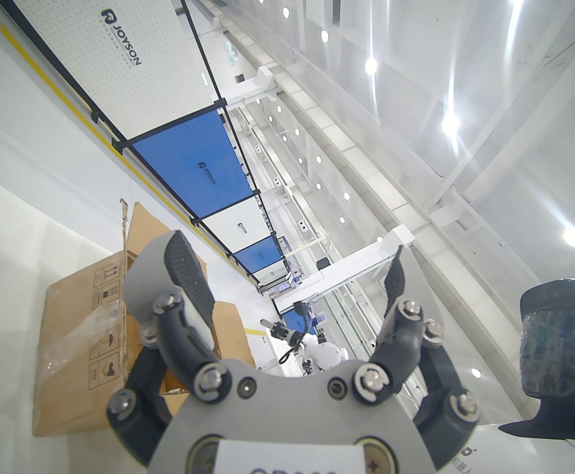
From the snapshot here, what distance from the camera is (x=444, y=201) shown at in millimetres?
6648

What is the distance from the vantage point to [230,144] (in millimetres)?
2634

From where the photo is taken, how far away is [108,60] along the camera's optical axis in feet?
5.082

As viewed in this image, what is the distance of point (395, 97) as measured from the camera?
6040mm

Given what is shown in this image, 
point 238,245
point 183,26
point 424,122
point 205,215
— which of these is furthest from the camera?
point 424,122

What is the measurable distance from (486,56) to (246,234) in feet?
18.540

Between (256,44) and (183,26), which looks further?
(256,44)

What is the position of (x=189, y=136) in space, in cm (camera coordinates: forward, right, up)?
(234.4, -115.5, 112.1)

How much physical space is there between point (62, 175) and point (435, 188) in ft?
26.011

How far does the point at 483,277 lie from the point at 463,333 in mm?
2214

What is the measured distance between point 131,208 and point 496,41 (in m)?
6.094

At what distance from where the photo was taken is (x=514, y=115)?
372.7 centimetres

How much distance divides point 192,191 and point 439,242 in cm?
763.3

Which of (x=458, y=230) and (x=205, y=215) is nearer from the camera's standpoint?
(x=205, y=215)

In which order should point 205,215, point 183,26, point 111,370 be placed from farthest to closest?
point 205,215, point 183,26, point 111,370

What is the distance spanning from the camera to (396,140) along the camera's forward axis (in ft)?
22.369

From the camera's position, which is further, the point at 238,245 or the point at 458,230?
the point at 458,230

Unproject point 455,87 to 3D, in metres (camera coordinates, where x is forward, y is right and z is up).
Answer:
(4.412, 3.578, 3.301)

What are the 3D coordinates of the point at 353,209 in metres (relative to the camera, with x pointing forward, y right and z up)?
(9.285, 2.641, 1.192)

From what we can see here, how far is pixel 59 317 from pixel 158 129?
8.020 feet

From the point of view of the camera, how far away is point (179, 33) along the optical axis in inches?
63.38

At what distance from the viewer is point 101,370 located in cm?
26.3

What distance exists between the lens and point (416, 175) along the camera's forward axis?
22.702 ft
